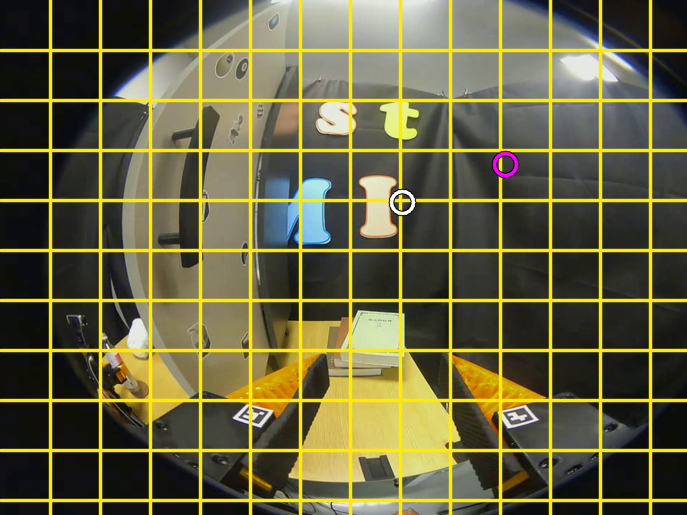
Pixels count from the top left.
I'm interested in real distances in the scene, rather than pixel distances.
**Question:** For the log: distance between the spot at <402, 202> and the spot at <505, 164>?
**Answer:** Approximately 46.1 cm

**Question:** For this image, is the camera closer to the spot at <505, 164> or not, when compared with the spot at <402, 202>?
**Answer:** Yep

